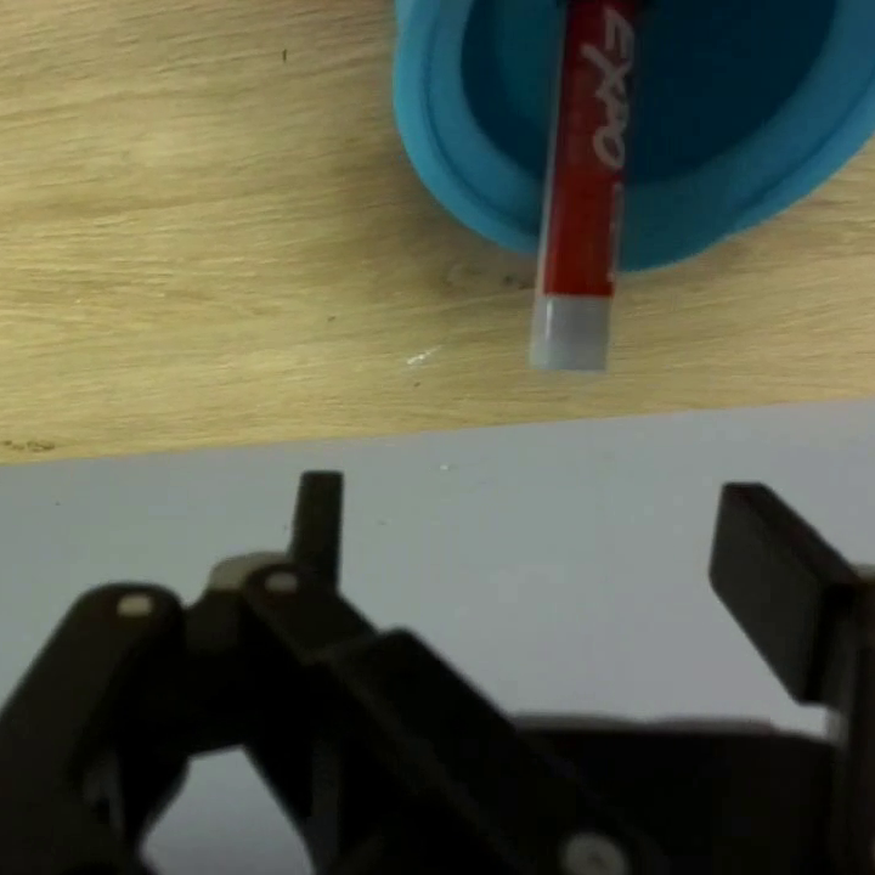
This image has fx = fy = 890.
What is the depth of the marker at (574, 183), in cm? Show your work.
Real size ≈ 1.6 cm
Edge pixels: (547, 180), (621, 188)
Size in the image = √((621 - 547)² + (188 - 180)²) = 74 px
Distance from the camera = focal length · real size / size in the image = 890 · 1.6 / 74 = 19.2 cm
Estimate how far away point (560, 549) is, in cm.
71.7
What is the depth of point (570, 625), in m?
0.687
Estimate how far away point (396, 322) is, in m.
0.342
